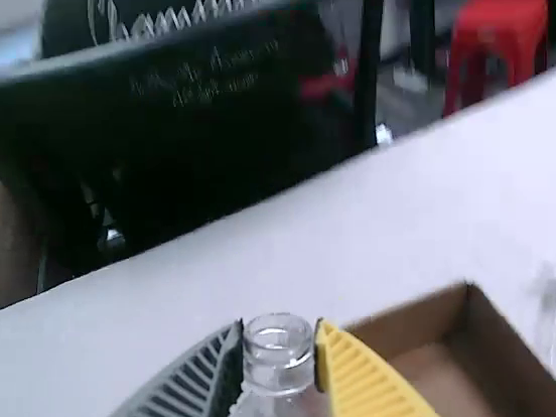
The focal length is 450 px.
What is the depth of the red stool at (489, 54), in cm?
155.6
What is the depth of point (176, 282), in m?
0.477
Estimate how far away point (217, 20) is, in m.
0.485
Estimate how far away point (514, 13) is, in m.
1.528
